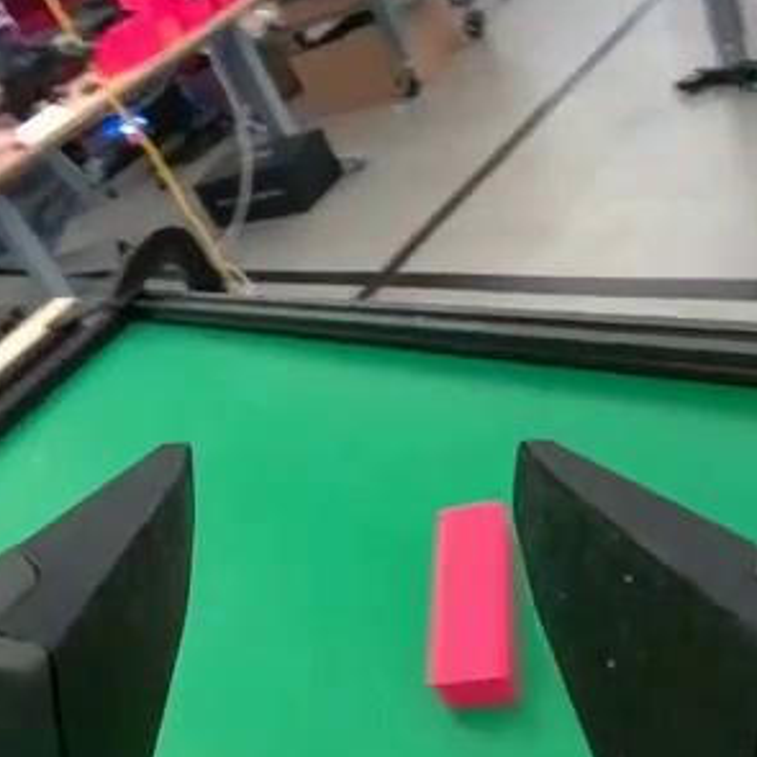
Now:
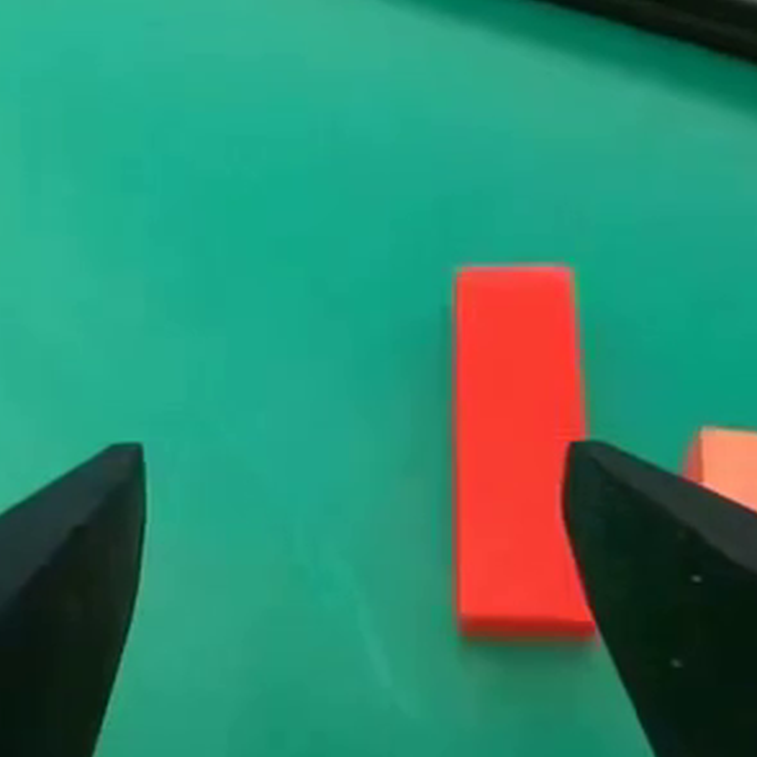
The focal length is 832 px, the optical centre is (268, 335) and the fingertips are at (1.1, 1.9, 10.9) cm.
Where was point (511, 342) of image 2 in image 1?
[467, 541]
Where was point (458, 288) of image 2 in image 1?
[440, 521]
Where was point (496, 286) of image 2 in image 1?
[461, 516]
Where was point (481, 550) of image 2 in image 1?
[445, 650]
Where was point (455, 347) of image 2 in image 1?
[436, 550]
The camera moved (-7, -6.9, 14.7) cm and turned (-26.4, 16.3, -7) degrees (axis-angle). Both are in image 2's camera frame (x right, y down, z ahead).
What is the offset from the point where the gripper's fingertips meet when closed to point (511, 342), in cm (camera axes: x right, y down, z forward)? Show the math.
Match in image 1: (467, 541)
Lens distortion: small
Without the rotation = (467, 541) rotated by (26.4, -16.3, 7) degrees = (220, 156)
Parallax in x = 220 - 511 = -291 px
Pixels from centre = 220 - 268 = -48 px
Depth = (focal length * move right - pixels from centre * move ahead) / parallax = (832 * (-7) - (-48) * 14.7) / (-291) = (-5824 - (-705.6)) / (-291) = -5118.4 / (-291) = 17.6 cm
Right of the camera = (x - centre x) * depth / focal length = (511 - 268) * 17.6 / 832 = 5.1 cm
Down from the camera = (y - centre y) * depth / focal length = (342 - 335) * 17.6 / 832 = 0.1 cm
From the fingertips = (right, down, depth) - fingertips = (5.1, 0.1, 17.6) - (1.1, 1.9, 10.9) = (4.0, -1.8, 6.7) cm
Between the fingers? no
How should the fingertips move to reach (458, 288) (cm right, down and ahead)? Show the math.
Match in image 1: (440, 521)
Lens distortion: small
Without the rotation = (440, 521) rotated by (26.4, -16.3, 7) degrees = (197, 134)
Parallax in x = 197 - 458 = -261 px
Pixels from centre = 197 - 268 = -71 px
Depth = (focal length * move right - pixels from centre * move ahead) / parallax = (832 * (-7) - (-71) * 14.7) / (-261) = (-5824 - (-1043.7)) / (-261) = -4780.3 / (-261) = 18.3 cm
Right of the camera = (x - centre x) * depth / focal length = (458 - 268) * 18.3 / 832 = 4.2 cm
Down from the camera = (y - centre y) * depth / focal length = (288 - 335) * 18.3 / 832 = -1.0 cm
From the fingertips = (right, down, depth) - fingertips = (4.2, -1.0, 18.3) - (1.1, 1.9, 10.9) = (3.1, -2.9, 7.4) cm
Between the fingers? no
